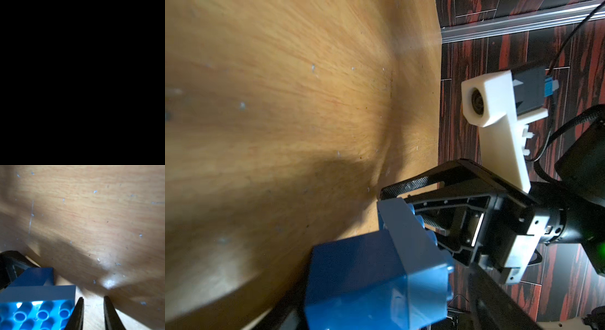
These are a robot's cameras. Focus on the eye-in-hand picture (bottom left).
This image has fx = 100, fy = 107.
Question: In this image, which is closer: point (138, 280) or the joined dark blue brick at pixel (37, 276)? Tell me briefly.
Answer: Point (138, 280).

Question: What's the distance from my viewpoint to point (122, 287)? Tell me briefly.
Answer: It's 0.082 meters away.

Question: Could you estimate how far point (57, 275) is from the camera? Tell me briefly.
Answer: Looks like 0.129 meters.

